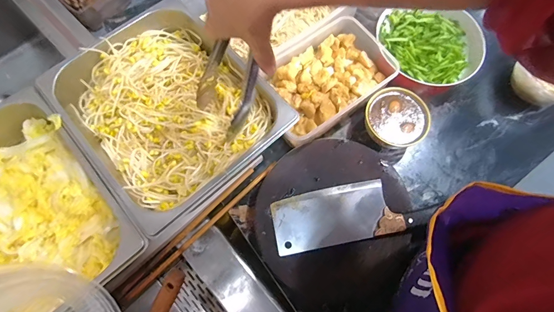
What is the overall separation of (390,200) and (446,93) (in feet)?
0.907

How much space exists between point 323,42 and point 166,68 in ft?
0.941

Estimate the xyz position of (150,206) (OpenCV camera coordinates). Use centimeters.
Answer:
(-17.4, 6.9, 45.2)

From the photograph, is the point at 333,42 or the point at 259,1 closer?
the point at 259,1

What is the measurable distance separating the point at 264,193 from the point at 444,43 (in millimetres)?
444

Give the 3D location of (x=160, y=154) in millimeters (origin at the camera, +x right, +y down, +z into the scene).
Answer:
(-176, -3, 494)

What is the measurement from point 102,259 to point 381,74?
0.545 metres

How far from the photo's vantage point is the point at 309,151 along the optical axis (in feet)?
1.764

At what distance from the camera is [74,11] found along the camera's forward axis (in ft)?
5.098

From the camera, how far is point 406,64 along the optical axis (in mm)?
605

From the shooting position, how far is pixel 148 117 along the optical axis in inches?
19.91

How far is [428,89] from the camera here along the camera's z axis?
608 mm

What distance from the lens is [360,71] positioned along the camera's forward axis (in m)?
0.580

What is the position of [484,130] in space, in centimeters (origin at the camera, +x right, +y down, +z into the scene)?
(39.4, -4.8, 60.5)

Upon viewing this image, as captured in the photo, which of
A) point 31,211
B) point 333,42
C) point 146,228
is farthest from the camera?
point 333,42

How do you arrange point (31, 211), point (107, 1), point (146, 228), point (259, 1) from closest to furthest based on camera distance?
point (259, 1)
point (146, 228)
point (31, 211)
point (107, 1)

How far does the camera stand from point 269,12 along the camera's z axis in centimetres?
27.5

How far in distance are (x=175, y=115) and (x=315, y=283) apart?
1.097 ft

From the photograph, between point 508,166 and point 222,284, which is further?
point 508,166

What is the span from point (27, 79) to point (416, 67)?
39.41 inches

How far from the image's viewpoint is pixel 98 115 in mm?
526

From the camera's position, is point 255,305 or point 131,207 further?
point 255,305

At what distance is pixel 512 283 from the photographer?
8.59 inches
